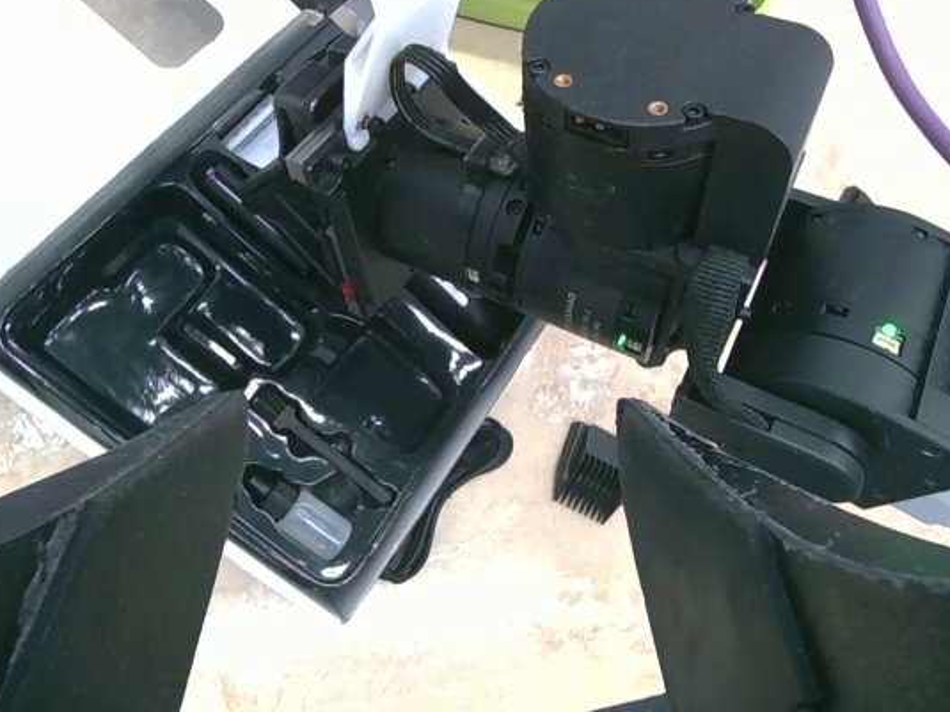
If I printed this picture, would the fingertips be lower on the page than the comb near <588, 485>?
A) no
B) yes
A

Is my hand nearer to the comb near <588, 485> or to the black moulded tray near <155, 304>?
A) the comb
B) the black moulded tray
B

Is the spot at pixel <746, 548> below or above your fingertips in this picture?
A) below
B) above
A

